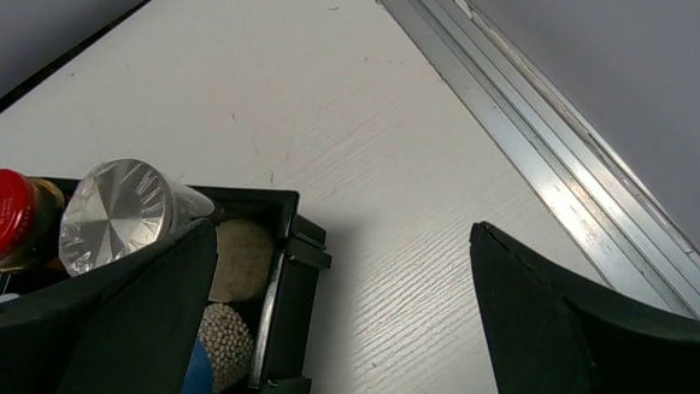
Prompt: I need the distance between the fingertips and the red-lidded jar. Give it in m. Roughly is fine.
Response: 0.26

